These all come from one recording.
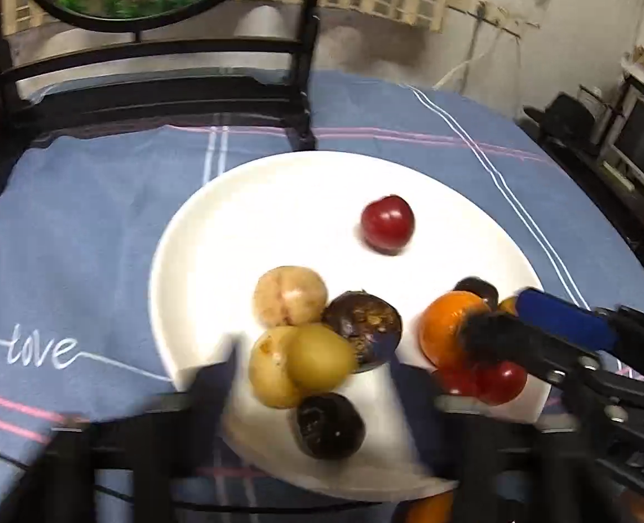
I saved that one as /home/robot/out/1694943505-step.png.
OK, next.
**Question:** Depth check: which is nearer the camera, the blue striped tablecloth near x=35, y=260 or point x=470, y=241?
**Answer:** the blue striped tablecloth near x=35, y=260

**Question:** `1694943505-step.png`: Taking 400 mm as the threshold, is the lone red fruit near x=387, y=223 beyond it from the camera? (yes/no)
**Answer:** no

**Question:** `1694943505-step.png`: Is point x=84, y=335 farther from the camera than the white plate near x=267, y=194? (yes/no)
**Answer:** no

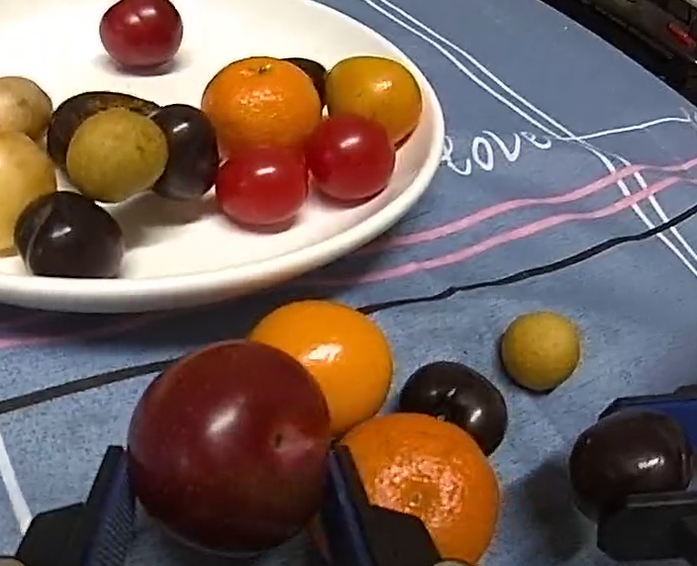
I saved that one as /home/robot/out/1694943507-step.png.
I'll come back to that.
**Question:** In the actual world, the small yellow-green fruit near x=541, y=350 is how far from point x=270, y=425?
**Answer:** 109 mm

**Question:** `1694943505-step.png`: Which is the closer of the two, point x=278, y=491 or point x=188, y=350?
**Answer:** point x=278, y=491

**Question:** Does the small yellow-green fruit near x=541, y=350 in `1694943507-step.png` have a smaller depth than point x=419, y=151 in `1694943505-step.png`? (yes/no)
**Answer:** yes

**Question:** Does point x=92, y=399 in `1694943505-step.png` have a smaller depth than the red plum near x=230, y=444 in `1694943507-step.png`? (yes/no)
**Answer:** no

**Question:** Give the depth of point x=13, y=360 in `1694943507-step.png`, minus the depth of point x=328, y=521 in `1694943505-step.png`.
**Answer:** 23 mm

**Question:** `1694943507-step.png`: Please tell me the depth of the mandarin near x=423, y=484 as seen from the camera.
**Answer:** 125 mm

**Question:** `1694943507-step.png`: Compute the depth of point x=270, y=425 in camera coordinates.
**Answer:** 102 mm

